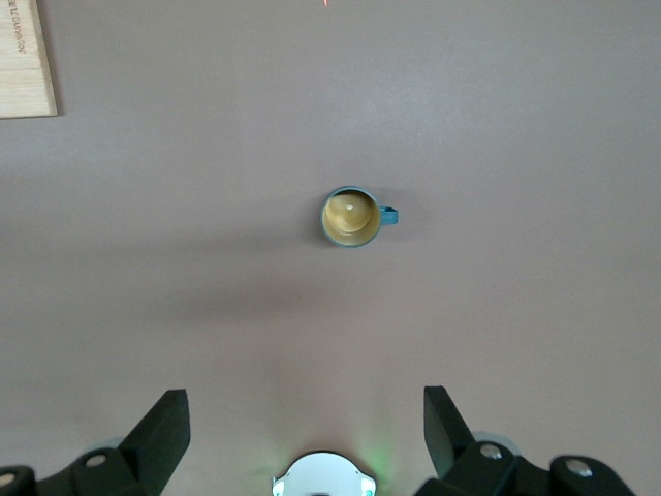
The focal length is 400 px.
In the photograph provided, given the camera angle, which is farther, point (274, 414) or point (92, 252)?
point (274, 414)

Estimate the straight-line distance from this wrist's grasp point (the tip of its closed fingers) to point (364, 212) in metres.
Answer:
0.479

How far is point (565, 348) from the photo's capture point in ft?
2.196

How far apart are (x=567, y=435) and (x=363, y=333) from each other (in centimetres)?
41.5

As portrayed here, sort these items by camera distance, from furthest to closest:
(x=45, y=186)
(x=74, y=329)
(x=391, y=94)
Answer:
(x=74, y=329), (x=45, y=186), (x=391, y=94)

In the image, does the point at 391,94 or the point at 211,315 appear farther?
the point at 211,315

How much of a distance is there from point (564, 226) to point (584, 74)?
0.735ft

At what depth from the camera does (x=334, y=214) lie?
628mm

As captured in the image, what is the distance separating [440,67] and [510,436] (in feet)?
2.081

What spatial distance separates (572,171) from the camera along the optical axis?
60.6 cm

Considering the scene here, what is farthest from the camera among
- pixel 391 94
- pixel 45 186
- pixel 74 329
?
pixel 74 329

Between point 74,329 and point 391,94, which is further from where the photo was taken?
point 74,329

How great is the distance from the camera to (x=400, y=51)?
577 mm

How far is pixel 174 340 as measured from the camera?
687mm

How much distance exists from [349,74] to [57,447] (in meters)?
0.842

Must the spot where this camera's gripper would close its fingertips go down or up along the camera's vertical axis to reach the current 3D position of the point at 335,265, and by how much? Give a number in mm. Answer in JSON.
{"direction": "up", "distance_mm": 35}

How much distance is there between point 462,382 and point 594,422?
0.816 ft

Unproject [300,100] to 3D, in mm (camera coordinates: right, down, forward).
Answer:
(-49, -222, 596)

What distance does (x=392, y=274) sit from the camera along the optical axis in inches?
25.60

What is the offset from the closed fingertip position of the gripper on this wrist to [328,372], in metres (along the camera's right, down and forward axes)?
(0.004, 0.153, 0.528)

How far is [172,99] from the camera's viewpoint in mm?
600

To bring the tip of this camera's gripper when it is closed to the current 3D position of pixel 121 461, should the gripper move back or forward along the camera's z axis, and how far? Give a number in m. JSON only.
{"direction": "back", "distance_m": 0.057}

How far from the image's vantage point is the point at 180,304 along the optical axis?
2.202 ft

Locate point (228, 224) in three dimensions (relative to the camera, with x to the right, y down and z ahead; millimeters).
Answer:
(-167, -40, 640)

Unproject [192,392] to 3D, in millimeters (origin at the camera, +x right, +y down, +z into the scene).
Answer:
(-250, 254, 708)

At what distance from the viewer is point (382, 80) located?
586 millimetres

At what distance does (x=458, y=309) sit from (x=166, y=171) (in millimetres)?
518
